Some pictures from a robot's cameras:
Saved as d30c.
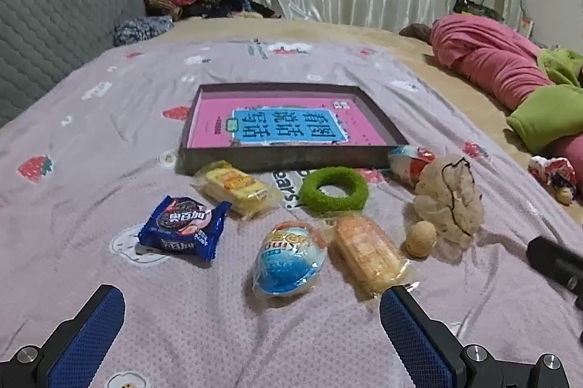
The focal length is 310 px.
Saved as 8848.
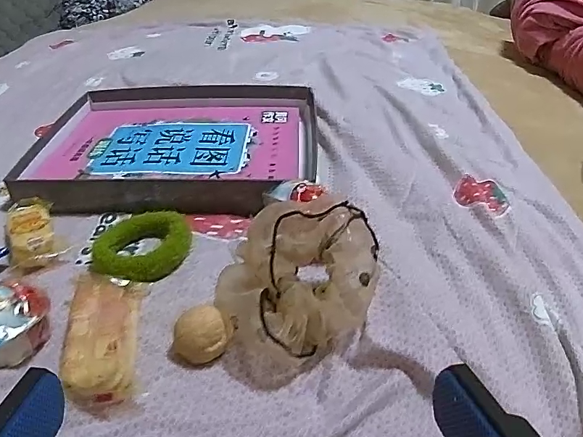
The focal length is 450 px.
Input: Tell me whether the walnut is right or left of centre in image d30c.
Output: right
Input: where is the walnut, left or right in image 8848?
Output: left
